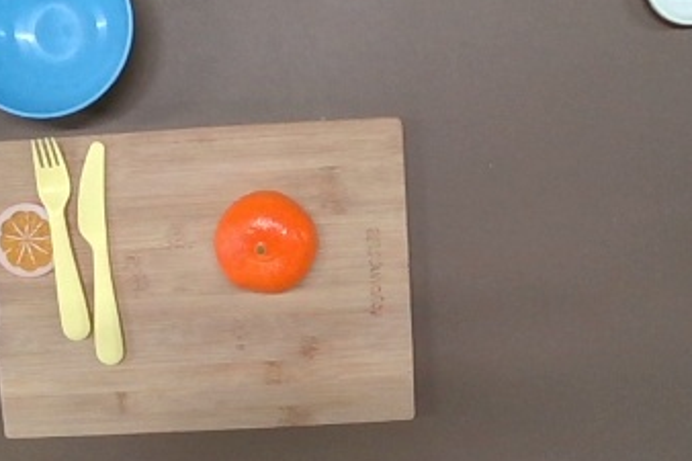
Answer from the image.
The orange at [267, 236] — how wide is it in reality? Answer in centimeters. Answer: That'd be about 7.3 cm.
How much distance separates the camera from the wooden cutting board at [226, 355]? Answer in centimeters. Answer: It's 62.1 cm away.
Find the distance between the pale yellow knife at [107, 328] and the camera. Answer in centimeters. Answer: 61.9 cm from the camera.
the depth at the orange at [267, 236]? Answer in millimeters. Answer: Maybe 559 mm.
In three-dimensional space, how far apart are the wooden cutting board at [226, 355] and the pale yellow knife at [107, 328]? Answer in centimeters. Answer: It's about 9.5 cm.
